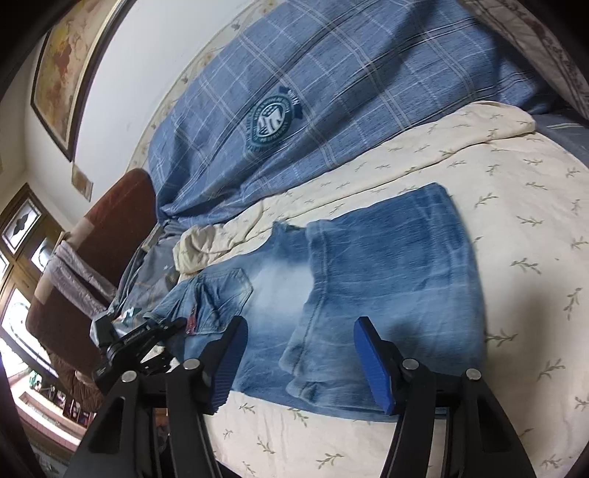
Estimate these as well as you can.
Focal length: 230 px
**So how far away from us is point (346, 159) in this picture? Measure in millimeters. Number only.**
383

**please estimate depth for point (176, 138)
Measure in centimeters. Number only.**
51.6

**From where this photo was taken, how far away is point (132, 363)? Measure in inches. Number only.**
8.8

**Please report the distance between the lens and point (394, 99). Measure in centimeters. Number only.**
29.9

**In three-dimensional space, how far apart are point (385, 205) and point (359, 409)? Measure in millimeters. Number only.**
176

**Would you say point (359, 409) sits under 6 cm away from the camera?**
no

